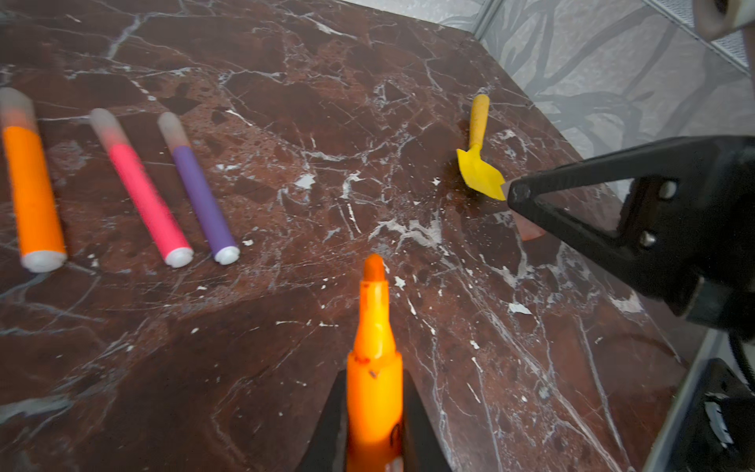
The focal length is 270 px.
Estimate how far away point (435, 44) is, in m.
0.54
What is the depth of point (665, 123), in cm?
48.1
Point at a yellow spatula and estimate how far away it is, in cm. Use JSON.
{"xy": [483, 177], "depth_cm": 34.5}
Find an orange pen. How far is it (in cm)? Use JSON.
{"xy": [376, 364], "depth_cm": 6.6}
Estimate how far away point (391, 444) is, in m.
0.06
